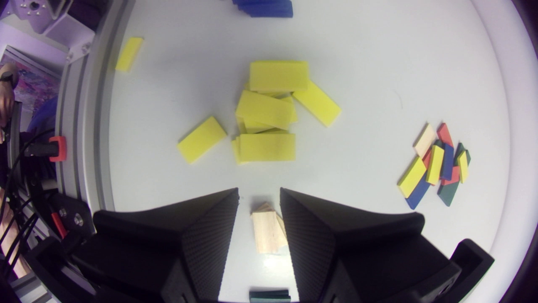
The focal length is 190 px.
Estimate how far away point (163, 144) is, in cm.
16.2
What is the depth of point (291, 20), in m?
0.16
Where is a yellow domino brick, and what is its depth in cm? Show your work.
Position in the image: (208, 134)
Edge pixels: (193, 131), (208, 149)
Size in the image = √((208 - 193)² + (149 - 131)²) = 23 px
Actual size ≈ 2.0 cm
Depth = focal length · actual size / size in the image = 190 · 2.0 / 23 = 16.5 cm
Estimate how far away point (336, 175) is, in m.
0.16
